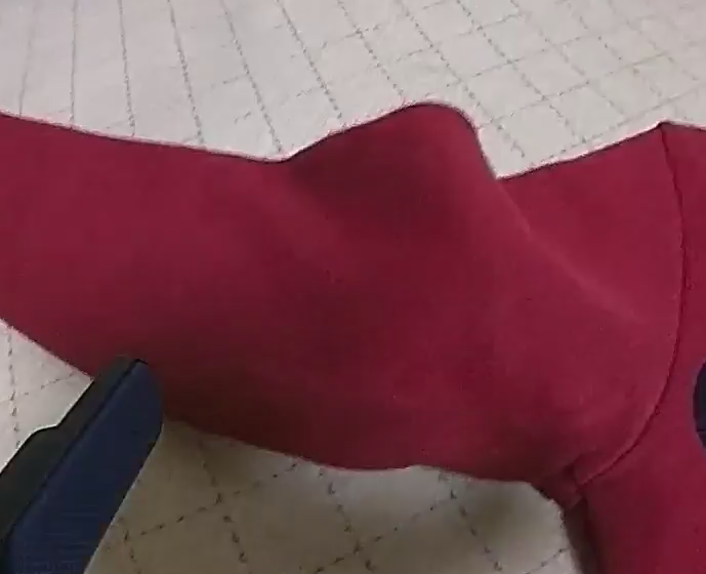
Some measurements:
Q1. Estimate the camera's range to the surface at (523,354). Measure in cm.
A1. 17.4cm.

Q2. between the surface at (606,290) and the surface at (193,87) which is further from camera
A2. The surface at (193,87).

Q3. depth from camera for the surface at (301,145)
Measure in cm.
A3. 28.2cm.

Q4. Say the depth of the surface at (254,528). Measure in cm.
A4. 18.2cm.

